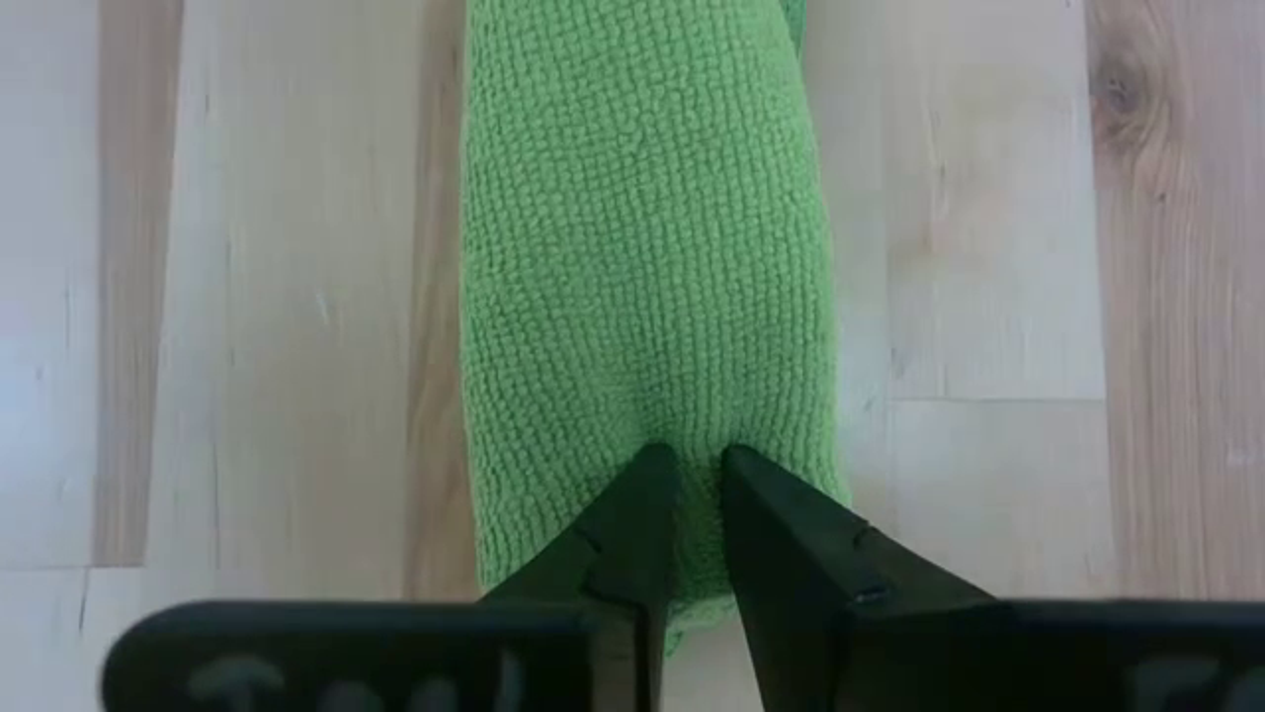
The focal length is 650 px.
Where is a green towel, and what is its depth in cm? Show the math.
Location: (647, 325)
Endpoints: (464, 320), (831, 303)
Size in the image = √((831 − 464)² + (320 − 303)²) = 367 px
Real size ≈ 6.0 cm
Depth = focal length × real size / size in the image = 650 × 6.0 / 367 = 10.6 cm
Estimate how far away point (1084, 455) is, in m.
0.12
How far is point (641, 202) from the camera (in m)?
0.10
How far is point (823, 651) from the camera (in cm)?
6.5
